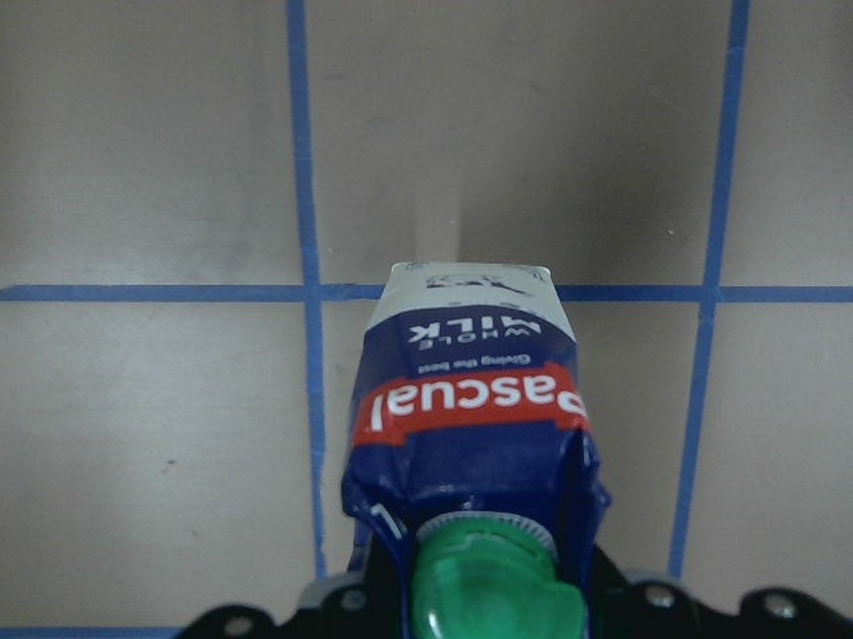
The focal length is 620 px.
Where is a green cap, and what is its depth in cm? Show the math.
Location: (484, 585)
Endpoints: (413, 575), (555, 575)
Size in the image = 555 - 413 = 142 px
Actual size ~ 2.8 cm
Depth = focal length * actual size / size in the image = 620 * 2.8 / 142 = 12.2 cm
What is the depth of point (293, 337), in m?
0.37
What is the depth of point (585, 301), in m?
0.37
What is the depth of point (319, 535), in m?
0.41
